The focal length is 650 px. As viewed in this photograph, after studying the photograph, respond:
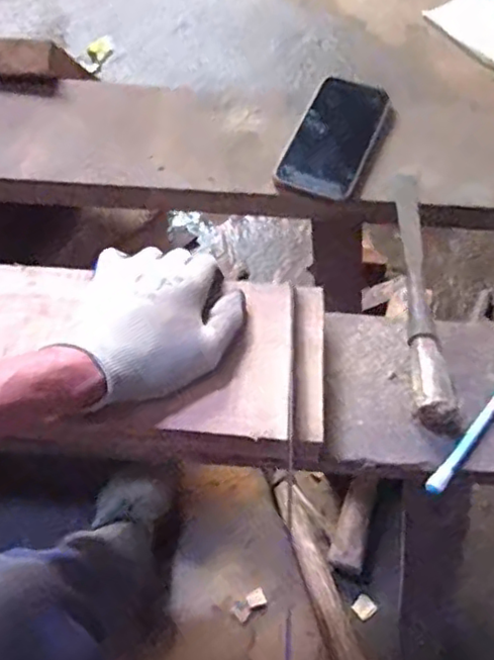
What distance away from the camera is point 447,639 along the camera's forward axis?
0.805 meters

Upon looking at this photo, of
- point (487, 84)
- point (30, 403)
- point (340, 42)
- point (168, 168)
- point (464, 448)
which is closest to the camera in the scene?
point (30, 403)

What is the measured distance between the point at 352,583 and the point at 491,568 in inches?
7.15

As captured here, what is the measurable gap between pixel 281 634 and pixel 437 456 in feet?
1.556

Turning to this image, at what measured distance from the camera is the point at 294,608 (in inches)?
33.12

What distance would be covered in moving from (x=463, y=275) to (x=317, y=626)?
0.667 metres

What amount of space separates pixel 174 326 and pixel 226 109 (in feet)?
1.095

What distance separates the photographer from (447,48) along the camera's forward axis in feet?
4.926

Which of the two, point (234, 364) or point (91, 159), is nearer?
point (234, 364)

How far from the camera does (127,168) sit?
0.623 metres

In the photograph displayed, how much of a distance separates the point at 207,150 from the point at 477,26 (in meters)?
1.158

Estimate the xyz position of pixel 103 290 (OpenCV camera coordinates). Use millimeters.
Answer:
(-106, -29, 478)

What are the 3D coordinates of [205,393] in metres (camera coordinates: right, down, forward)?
(-0.029, 0.045, 0.454)

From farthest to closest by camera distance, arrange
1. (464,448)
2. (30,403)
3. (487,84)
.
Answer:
1. (487,84)
2. (464,448)
3. (30,403)

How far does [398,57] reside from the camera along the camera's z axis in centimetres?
153.9

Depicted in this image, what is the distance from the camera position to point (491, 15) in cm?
152.0

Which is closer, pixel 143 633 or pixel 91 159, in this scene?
pixel 91 159

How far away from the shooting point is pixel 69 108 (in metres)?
0.663

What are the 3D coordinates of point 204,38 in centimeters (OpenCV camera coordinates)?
(-10.6, -72.2, 162.0)

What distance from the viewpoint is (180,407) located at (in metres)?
0.446

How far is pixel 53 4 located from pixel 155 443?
5.166 ft

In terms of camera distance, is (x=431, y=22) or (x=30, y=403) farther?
(x=431, y=22)

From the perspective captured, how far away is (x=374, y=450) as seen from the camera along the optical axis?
471mm
